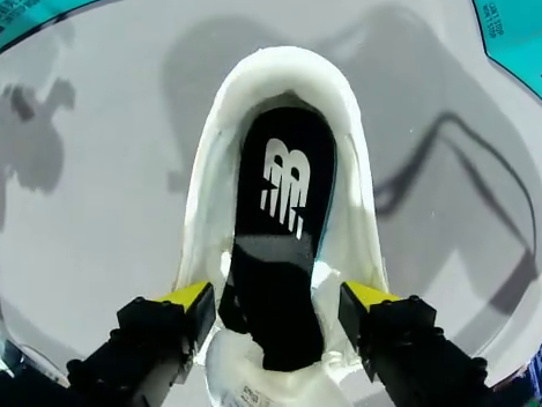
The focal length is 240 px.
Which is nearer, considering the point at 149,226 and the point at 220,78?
the point at 220,78

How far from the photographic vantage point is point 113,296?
20.7 cm

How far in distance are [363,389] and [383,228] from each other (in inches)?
8.70

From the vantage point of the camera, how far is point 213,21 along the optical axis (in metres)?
0.163

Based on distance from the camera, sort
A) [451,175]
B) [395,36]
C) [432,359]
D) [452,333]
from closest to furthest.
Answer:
[432,359] < [395,36] < [451,175] < [452,333]

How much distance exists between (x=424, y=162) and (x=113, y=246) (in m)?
0.296

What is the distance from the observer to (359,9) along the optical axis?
0.525 ft

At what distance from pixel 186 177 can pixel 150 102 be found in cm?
7.3

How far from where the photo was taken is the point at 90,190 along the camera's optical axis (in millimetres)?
188

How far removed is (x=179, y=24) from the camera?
0.163 metres

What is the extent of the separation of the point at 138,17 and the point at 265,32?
130 millimetres

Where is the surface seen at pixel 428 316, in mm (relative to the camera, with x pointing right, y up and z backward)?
(54, -40, -65)

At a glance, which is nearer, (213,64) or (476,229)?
(213,64)

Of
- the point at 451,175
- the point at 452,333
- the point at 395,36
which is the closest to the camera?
the point at 395,36

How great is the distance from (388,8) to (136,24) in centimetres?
24.2

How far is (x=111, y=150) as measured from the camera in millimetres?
182

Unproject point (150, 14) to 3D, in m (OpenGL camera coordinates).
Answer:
(-0.116, 0.177, -0.159)

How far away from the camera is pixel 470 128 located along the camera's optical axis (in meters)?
0.178

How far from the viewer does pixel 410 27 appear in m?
0.161

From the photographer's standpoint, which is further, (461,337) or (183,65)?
(461,337)

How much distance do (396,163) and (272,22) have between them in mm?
159

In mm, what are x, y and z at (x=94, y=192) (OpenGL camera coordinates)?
(-168, 9, -189)

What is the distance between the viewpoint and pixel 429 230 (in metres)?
0.195
